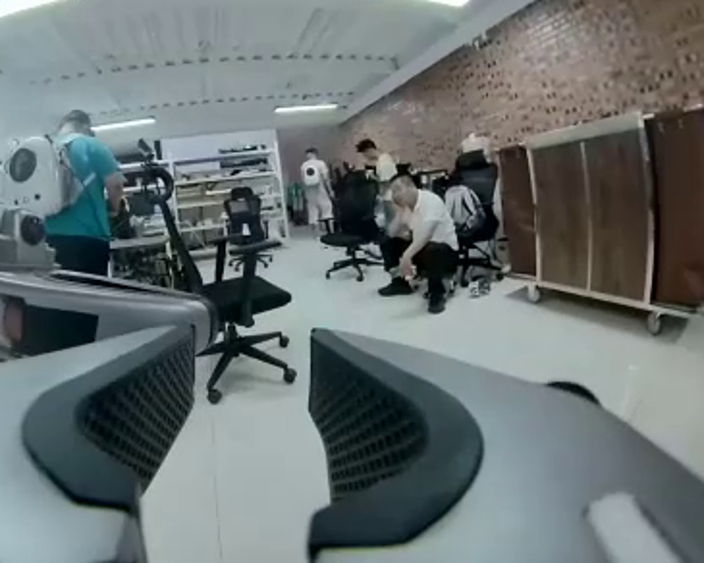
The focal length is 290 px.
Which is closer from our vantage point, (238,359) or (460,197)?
(238,359)

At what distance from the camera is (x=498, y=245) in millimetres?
3072

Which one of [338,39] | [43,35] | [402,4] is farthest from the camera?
[338,39]

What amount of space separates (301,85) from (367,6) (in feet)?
7.586

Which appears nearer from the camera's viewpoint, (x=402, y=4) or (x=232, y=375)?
(x=232, y=375)

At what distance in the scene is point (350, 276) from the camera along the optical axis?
318.7 cm

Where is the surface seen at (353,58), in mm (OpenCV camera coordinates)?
(247, -3305, 3679)

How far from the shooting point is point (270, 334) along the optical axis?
5.804ft

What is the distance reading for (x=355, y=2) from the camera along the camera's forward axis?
2.204 meters

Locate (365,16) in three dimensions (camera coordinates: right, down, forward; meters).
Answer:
(0.392, -2.951, 2.548)

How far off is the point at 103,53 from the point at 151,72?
819mm

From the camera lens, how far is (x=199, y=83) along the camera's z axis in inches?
128.52

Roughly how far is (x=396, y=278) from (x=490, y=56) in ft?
8.784

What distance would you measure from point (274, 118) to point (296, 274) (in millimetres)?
3118

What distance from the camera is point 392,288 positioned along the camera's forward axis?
2650mm

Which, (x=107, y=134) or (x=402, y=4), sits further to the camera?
(x=107, y=134)

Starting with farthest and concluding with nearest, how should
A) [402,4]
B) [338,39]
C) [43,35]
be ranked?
[338,39], [402,4], [43,35]

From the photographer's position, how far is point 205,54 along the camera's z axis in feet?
8.396

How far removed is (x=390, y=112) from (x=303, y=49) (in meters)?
1.907

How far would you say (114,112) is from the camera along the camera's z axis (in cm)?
321.8

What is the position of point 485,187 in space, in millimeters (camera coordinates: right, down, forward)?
(1288, -802, 2709)

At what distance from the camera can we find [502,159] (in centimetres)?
198.0

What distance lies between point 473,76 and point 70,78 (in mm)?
5229
